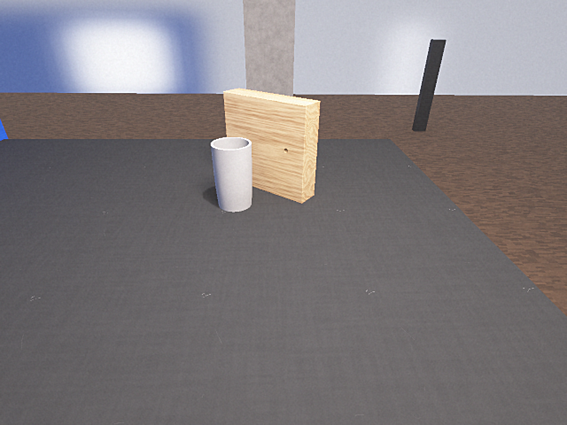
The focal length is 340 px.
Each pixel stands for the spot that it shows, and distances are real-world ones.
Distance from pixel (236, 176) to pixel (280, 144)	85 millimeters
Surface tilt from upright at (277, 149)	0°
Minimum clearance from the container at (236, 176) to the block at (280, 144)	34 millimeters
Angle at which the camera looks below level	30°
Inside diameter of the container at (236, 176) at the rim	50 millimeters
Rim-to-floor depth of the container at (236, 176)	91 millimeters
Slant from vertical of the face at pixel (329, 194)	90°
